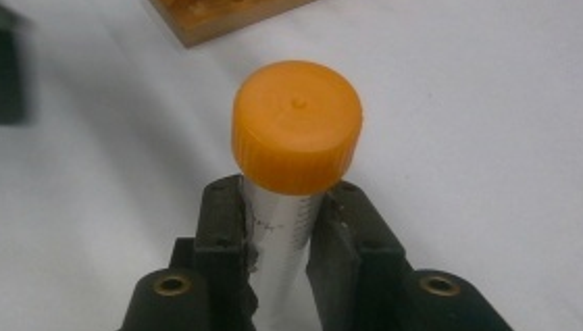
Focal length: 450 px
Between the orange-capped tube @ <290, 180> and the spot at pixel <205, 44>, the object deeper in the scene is the spot at pixel <205, 44>.
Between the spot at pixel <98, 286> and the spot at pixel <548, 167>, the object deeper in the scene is the spot at pixel <548, 167>.
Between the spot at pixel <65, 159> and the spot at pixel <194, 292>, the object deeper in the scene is the spot at pixel <65, 159>.
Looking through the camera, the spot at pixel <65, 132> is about 242 mm away.
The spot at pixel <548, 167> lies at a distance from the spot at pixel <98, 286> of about 235 mm.
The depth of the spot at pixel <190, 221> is 217 mm.
